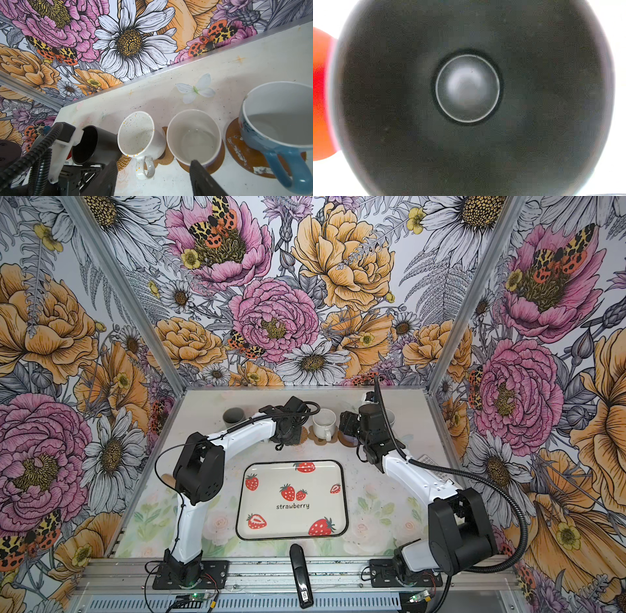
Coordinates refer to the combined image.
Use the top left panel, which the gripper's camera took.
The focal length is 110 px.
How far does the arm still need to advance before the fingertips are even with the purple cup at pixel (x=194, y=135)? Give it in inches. 5.3 inches
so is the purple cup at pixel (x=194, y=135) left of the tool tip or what no
